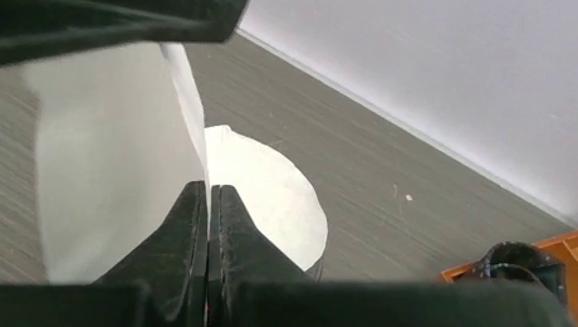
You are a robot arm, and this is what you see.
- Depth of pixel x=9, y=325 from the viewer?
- 3.1 cm.
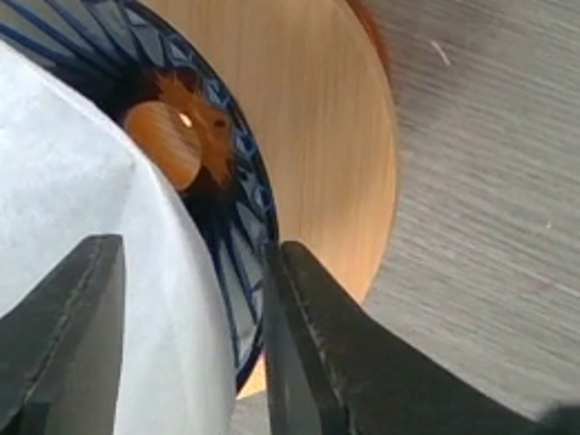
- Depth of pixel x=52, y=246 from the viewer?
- 15.8 cm.
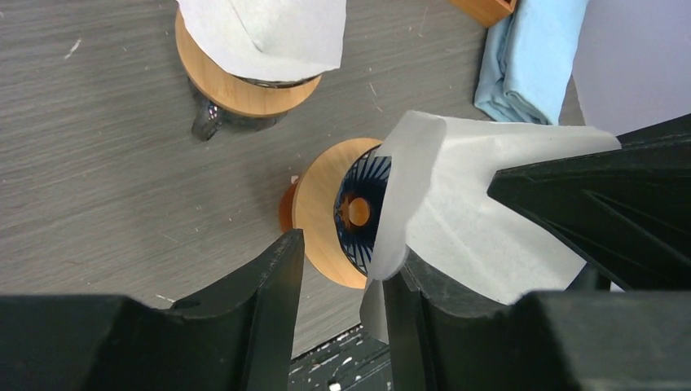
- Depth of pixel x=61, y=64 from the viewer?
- 32.1 cm.
